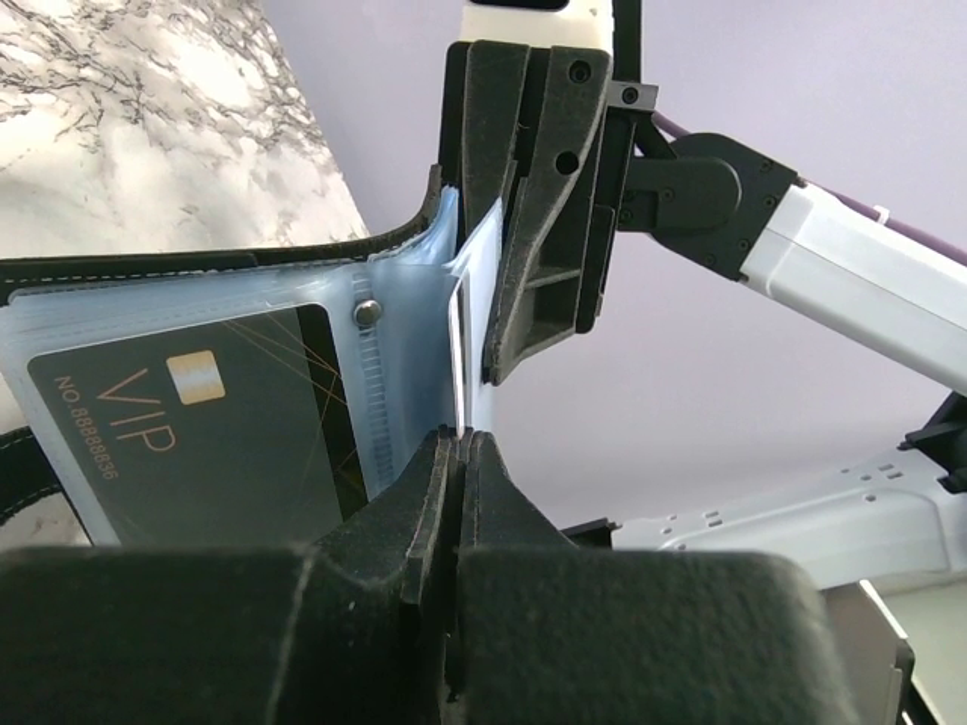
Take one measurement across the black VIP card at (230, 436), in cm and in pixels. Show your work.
Real size: about 6.1 cm
Endpoints: (80, 465), (347, 415)
Apparent size = sqrt((347 - 80)^2 + (465 - 415)^2) = 272 px
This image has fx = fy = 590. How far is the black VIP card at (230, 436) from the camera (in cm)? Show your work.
Distance = focal length * real size / apparent size = 590 * 6.1 / 272 = 13.2 cm
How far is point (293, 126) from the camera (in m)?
0.480
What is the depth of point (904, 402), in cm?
62.2
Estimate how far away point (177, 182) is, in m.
0.315
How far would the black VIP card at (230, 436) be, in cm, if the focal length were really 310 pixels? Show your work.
Distance = focal length * real size / apparent size = 310 * 6.1 / 272 = 7.0 cm
